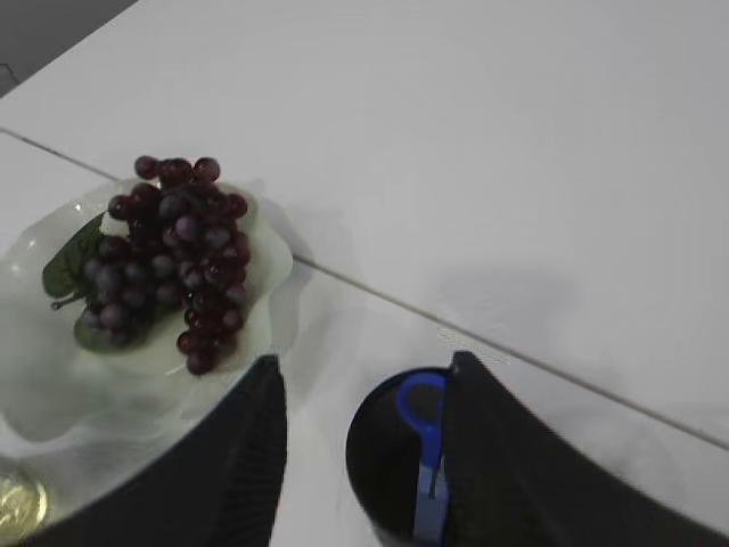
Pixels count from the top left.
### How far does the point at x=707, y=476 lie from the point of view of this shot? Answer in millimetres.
330 millimeters

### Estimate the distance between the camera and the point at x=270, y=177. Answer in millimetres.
520 millimeters

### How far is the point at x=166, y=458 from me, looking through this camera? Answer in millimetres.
79 millimeters

